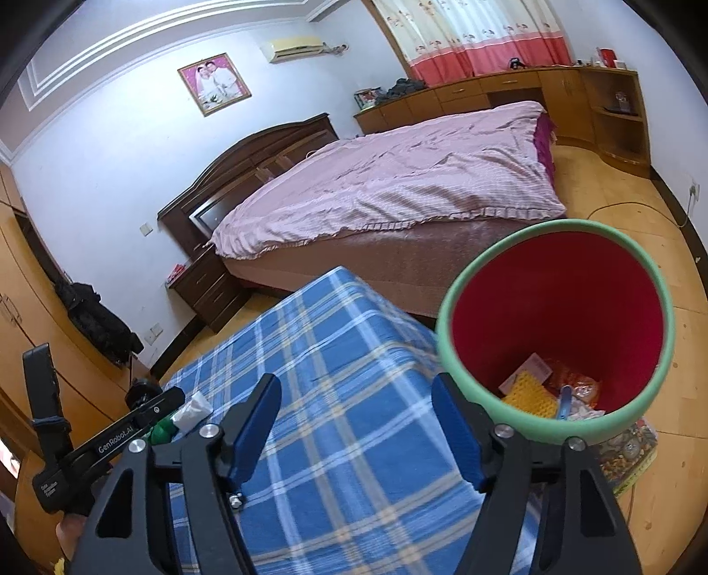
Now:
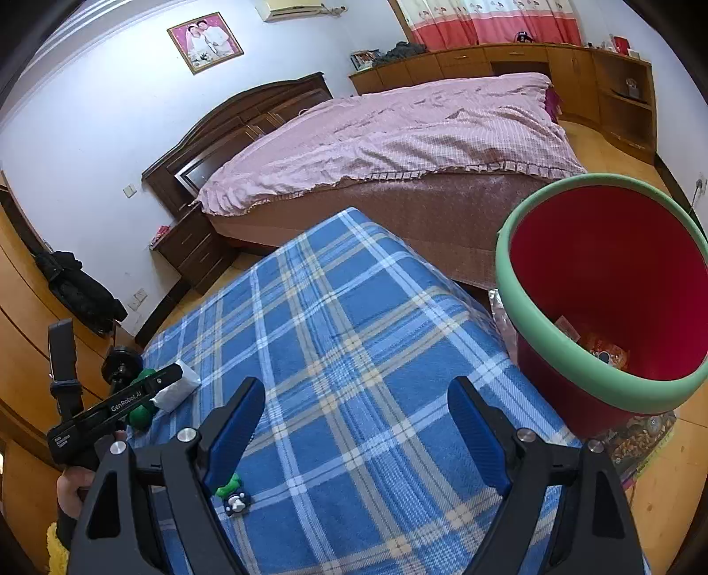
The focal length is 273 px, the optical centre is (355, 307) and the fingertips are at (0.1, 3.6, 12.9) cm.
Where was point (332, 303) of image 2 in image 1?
[314, 353]
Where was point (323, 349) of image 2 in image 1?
[305, 389]
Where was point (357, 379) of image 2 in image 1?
[326, 412]
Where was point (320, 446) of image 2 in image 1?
[297, 460]
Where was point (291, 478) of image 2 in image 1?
[275, 483]
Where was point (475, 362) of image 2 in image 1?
[411, 402]
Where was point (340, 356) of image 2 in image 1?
[317, 395]
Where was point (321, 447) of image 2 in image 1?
[297, 461]
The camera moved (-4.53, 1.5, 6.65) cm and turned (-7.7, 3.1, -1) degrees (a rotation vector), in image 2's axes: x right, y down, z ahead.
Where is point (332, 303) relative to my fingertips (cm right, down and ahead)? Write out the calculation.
In image 1: (314, 353)
Lens distortion: small
Corrected for the turn = (314, 353) rotated by (7.7, -3.1, 1) degrees = (299, 315)
Parallax in x = 299 − 332 = -33 px
Pixels from centre = 299 − 355 = -56 px
Depth = (focal length × move right − pixels from centre × move ahead) ÷ parallax = (273 × (-4.53) − (-56) × 6.65) ÷ (-33) = (-1236.69 − (-372.4)) ÷ (-33) = -864.29 ÷ (-33) = 26.2 cm
Right of the camera = (x − centre x) × depth ÷ focal length = (332 − 355) × 26.2 ÷ 273 = -2.2 cm
Down from the camera = (y − centre y) × depth ÷ focal length = (303 − 307) × 26.2 ÷ 273 = -0.4 cm
Offset = (right, down, depth) − fingertips = (-2.2, -0.4, 26.2) − (0.1, 3.6, 12.9) = (-2.3, -4.0, 13.3) cm
Between the fingers? no
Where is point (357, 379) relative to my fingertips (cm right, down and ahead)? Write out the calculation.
In image 1: (326, 412)
Lens distortion: small
Corrected for the turn = (326, 412) rotated by (7.7, -3.1, 1) degrees = (311, 372)
Parallax in x = 311 − 357 = -46 px
Pixels from centre = 311 − 355 = -44 px
Depth = (focal length × move right − pixels from centre × move ahead) ÷ parallax = (273 × (-4.53) − (-44) × 6.65) ÷ (-46) = (-1236.69 − (-292.6)) ÷ (-46) = -944.09 ÷ (-46) = 20.5 cm
Right of the camera ≈ 0.2 cm
Down from the camera ≈ 5.6 cm
Offset = (right, down, depth) − fingertips = (0.2, 5.6, 20.5) − (0.1, 3.6, 12.9) = (0.1, 2.0, 7.6) cm
Between the fingers? no
